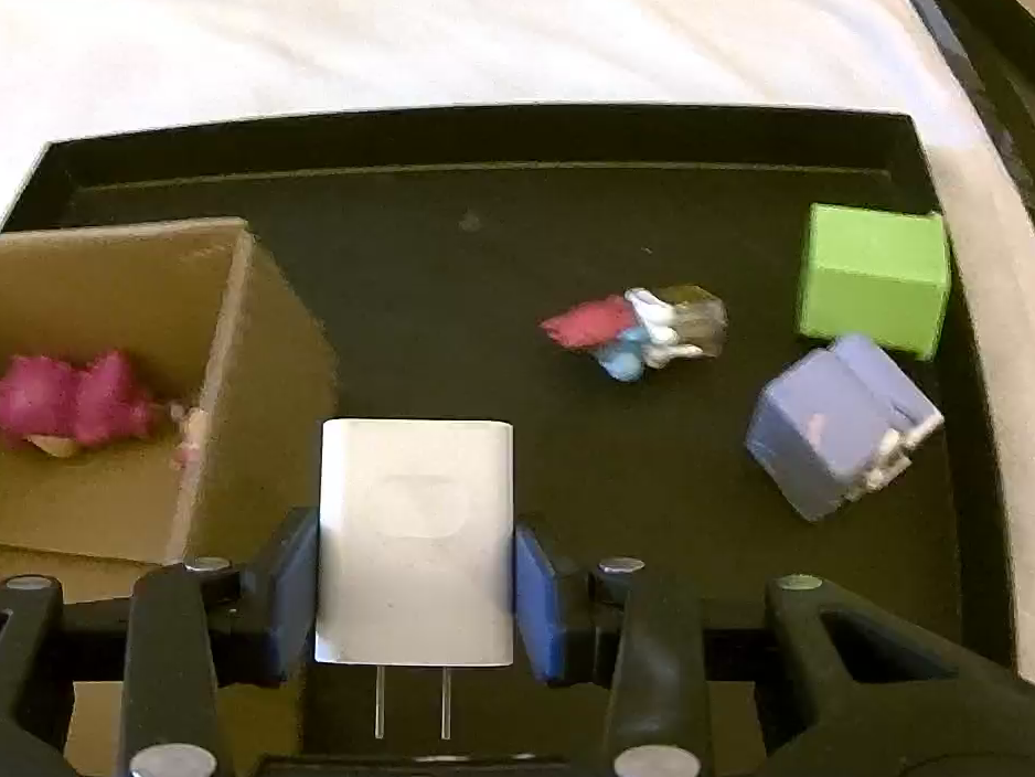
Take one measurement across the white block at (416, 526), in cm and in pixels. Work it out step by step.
Physical size ≈ 4.0 cm
Edge pixels: (414, 665), (418, 420)
Size in the image = √((418 - 414)² + (665 - 420)²) = 245 px
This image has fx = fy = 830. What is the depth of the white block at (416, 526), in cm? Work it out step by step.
Depth = focal length · physical size / size in the image = 830 · 4.0 / 245 = 13.6 cm
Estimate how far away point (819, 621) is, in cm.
7.6
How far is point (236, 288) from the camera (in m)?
0.211
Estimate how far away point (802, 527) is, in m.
0.239
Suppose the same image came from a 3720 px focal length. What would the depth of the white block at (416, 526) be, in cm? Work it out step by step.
Depth = focal length · physical size / size in the image = 3720 · 4.0 / 245 = 60.7 cm
